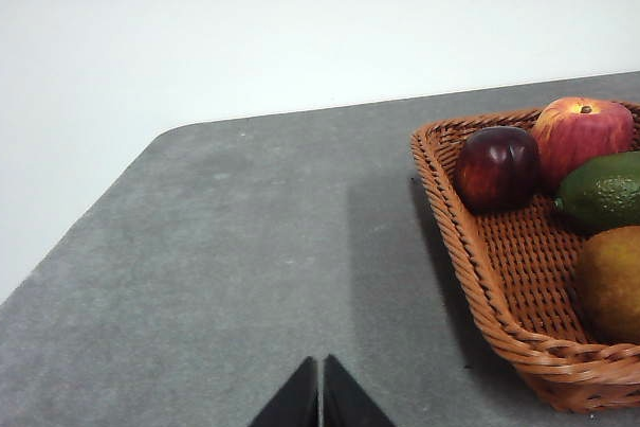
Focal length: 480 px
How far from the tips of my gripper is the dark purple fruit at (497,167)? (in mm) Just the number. 272
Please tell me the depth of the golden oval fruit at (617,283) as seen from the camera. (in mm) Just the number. 236
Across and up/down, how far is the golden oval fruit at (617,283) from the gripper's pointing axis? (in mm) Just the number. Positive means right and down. [144, 25]
